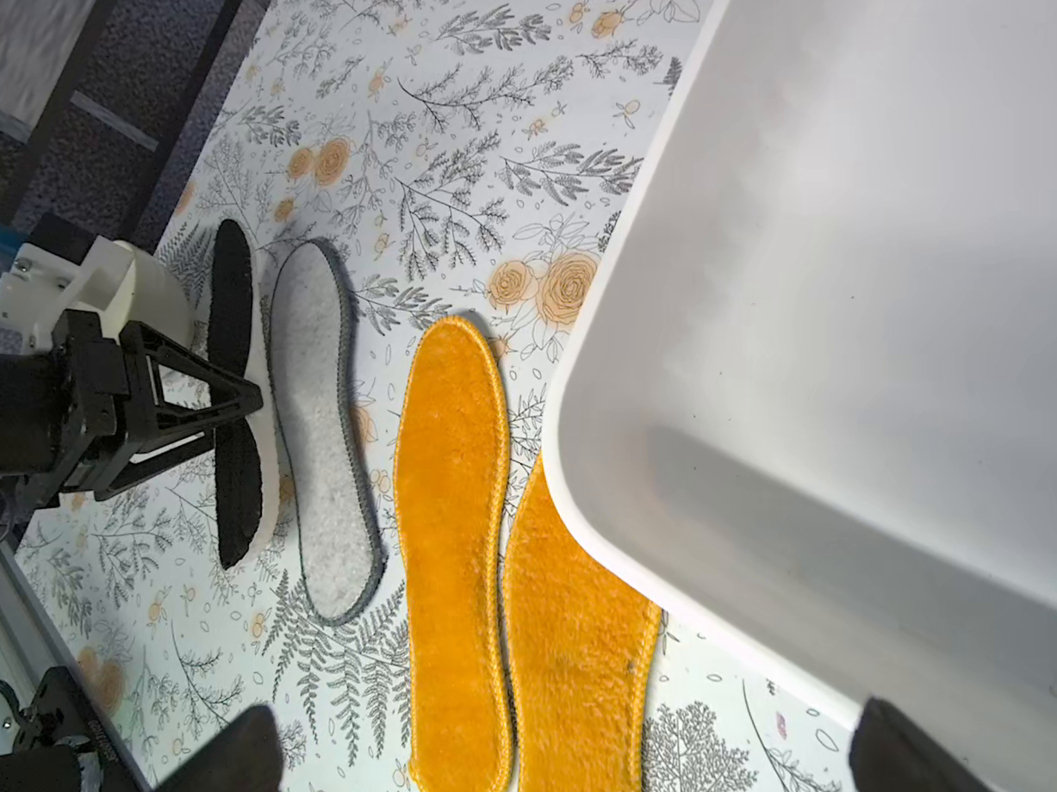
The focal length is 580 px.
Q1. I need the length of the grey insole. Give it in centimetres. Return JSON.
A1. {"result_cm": 26.0}

